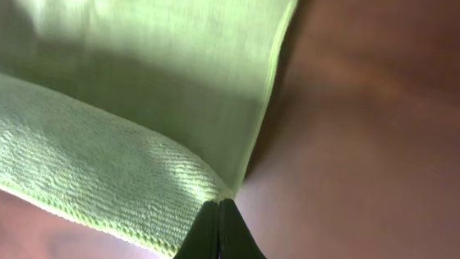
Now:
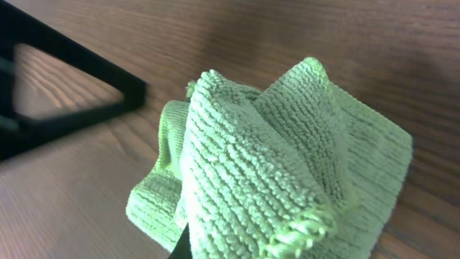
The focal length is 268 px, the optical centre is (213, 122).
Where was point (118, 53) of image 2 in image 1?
out of view
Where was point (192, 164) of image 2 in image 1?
moved
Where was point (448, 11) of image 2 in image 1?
out of view
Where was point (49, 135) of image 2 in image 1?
moved
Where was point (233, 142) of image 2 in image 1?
moved
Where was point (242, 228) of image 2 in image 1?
moved
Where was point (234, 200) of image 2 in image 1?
moved
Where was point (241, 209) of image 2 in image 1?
moved
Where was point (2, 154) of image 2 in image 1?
moved
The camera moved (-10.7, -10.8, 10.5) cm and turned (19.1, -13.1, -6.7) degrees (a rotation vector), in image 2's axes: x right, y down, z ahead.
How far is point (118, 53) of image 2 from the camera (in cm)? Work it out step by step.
In image 1: out of view, so can't triangulate
Depth by eye ≈ 30.0 cm
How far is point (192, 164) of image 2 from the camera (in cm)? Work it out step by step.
In image 1: it moved, so can't triangulate
Depth by eye ≈ 7.9 cm
